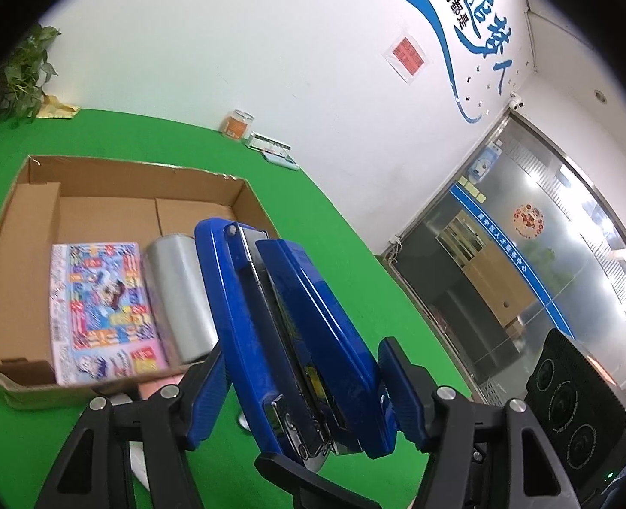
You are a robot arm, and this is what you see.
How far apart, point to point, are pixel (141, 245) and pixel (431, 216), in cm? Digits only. 246.5
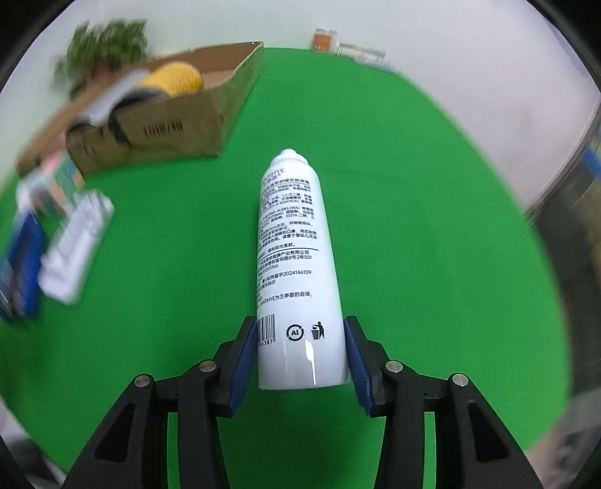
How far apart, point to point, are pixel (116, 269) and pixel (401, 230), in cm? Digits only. 25.5
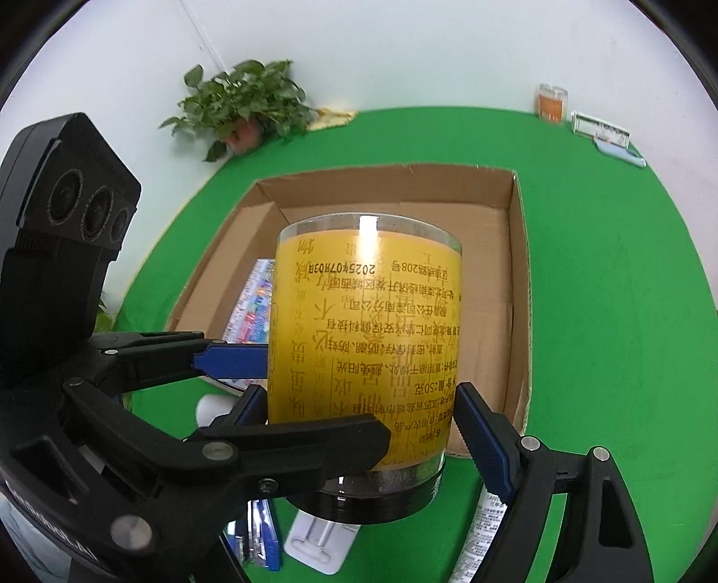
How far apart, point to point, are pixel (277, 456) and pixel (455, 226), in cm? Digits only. 42.2
